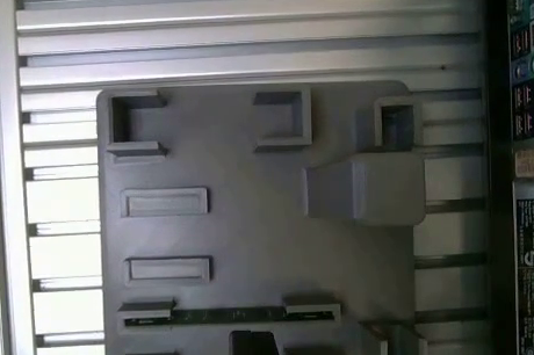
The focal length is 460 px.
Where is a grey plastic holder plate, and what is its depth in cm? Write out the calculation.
Location: (214, 251)
Endpoints: (102, 238), (411, 229)
Size in the image = √((411 - 102)² + (238 - 229)²) = 309 px
Real size ≈ 21.5 cm
Distance = focal length · real size / size in the image = 460 · 21.5 / 309 = 32.0 cm
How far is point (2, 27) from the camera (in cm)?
32.3
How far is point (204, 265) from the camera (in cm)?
30.5
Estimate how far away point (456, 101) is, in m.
0.324
